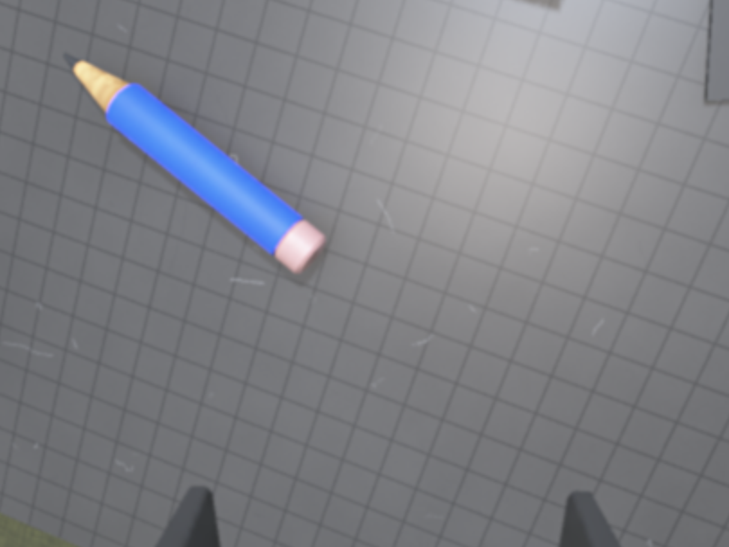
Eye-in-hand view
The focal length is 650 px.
Query: For this image, determine the depth of the point at <94, 231>. Tell me briefly.
Result: I'd say 20.9 cm.
Query: Report the depth value at the marker located at <204, 168>. Tell me briefly.
Result: It's roughly 18.4 cm from the lens.
Query: How far is the point at <99, 17> from me, looking through this camera? Tell me briefly.
Result: It's roughly 19.7 cm from the lens.
